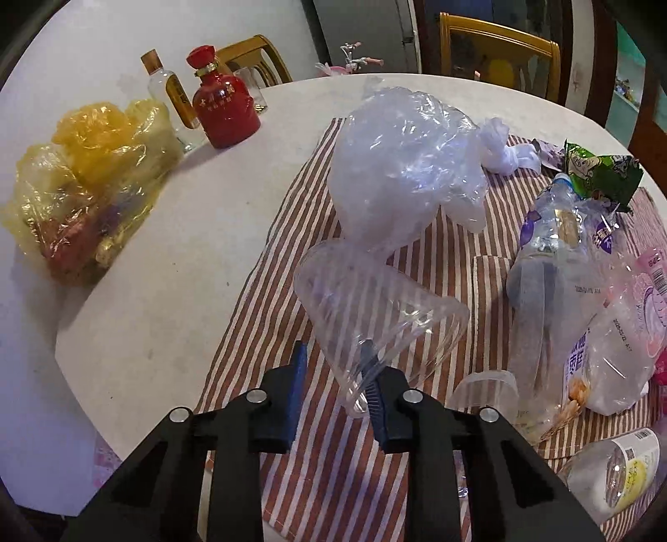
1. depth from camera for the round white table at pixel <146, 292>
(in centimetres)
That's 23.7 cm.
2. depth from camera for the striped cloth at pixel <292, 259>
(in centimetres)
That's 21.3 cm.
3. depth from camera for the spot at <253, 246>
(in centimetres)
That's 23.3 cm.
